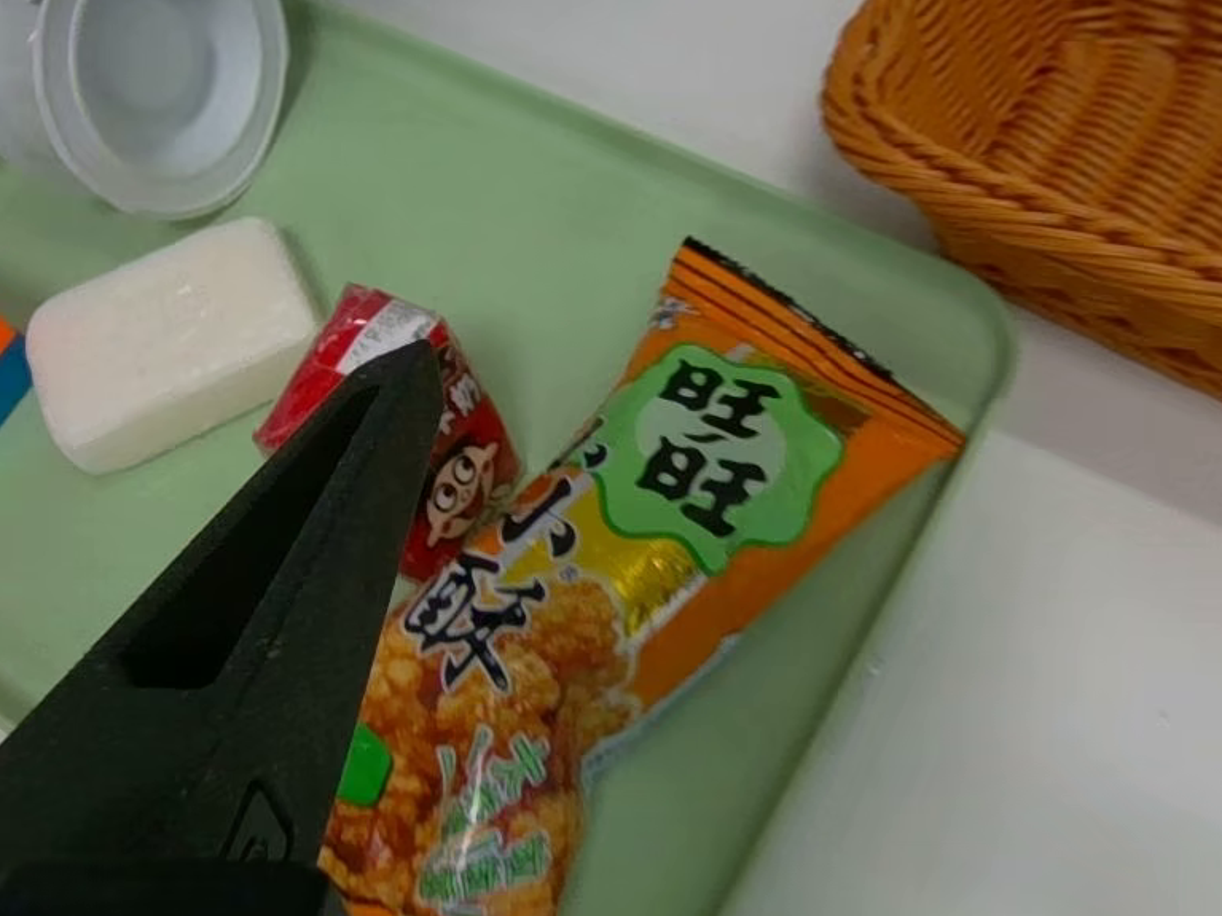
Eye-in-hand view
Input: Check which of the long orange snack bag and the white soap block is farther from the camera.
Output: the white soap block
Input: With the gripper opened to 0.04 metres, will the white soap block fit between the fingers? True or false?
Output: false
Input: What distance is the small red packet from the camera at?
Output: 0.293 metres
